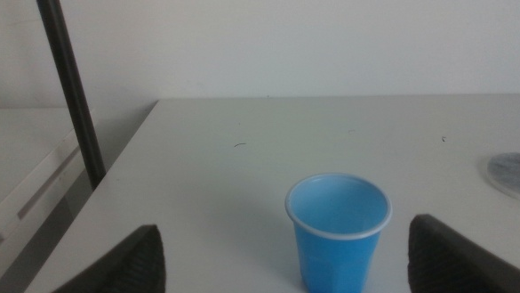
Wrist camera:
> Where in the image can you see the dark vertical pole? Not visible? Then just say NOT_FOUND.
x=70, y=84
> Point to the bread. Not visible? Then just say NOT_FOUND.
NOT_FOUND
